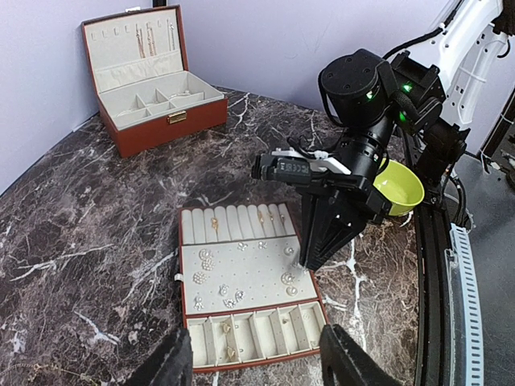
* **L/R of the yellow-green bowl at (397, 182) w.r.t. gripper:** Right.
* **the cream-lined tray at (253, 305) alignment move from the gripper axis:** 1 mm left and 137 mm down.
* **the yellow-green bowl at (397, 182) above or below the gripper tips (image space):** Above.
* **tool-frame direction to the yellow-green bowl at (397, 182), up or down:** Down.
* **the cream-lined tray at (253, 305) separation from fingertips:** 200 mm.
